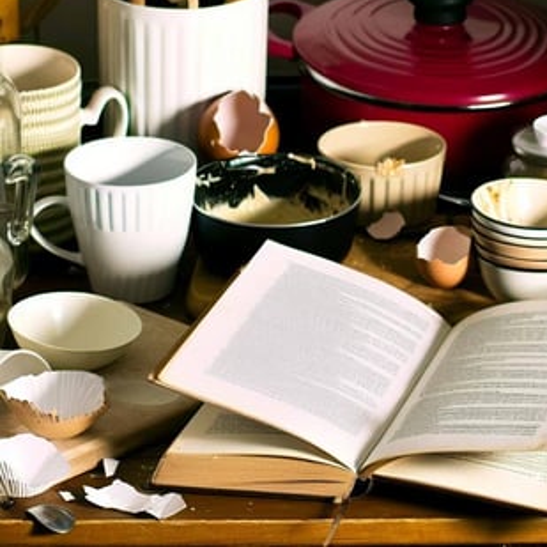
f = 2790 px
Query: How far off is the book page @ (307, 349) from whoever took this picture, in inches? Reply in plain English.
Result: Seen from the camera, the book page @ (307, 349) lies at a depth of 73.1 inches.
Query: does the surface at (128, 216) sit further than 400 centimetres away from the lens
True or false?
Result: false
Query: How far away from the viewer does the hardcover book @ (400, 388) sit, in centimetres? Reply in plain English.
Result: Looking through the camera, the hardcover book @ (400, 388) is about 185.7 centimetres away.
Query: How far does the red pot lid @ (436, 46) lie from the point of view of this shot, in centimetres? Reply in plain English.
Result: From the lens, the red pot lid @ (436, 46) is about 212.3 centimetres away.
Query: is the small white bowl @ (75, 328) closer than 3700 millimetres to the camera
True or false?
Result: true
